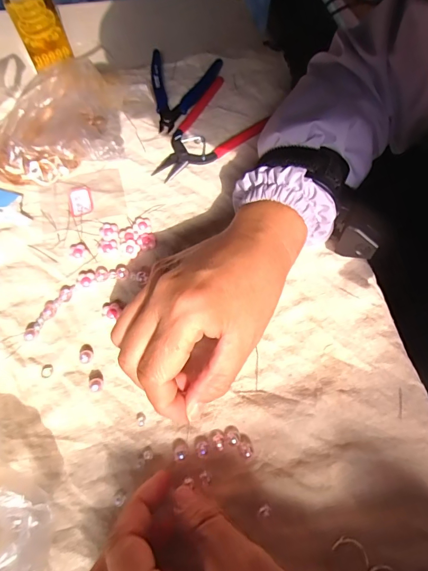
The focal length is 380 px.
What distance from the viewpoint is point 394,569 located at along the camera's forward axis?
23.0 centimetres

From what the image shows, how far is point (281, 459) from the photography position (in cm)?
25.6

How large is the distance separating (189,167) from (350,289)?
7.22 inches

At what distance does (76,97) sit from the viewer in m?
0.342

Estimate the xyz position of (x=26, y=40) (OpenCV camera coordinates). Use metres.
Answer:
(-0.180, -0.236, 0.353)

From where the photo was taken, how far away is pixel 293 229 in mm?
263

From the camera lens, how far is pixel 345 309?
0.968ft

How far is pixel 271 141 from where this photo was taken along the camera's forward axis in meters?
0.295

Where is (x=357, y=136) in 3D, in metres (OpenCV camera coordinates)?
(0.114, -0.118, 0.282)

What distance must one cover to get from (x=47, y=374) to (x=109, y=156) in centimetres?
18.9

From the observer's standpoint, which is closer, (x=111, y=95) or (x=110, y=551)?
(x=110, y=551)

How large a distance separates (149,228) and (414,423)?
249mm

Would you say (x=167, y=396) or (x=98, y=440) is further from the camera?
(x=98, y=440)

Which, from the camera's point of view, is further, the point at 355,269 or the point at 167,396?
the point at 355,269

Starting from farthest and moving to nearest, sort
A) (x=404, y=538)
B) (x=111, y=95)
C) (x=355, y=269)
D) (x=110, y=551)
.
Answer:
(x=111, y=95) → (x=355, y=269) → (x=404, y=538) → (x=110, y=551)

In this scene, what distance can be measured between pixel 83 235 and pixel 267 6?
116.2 centimetres

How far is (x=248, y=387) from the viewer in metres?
0.274

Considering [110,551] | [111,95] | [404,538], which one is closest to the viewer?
[110,551]

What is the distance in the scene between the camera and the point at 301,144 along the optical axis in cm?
28.4

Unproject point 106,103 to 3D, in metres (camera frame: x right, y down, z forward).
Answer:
(-0.103, -0.176, 0.356)

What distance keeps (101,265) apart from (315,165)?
188 mm

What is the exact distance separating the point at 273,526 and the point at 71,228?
0.865 ft

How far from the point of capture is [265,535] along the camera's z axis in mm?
241
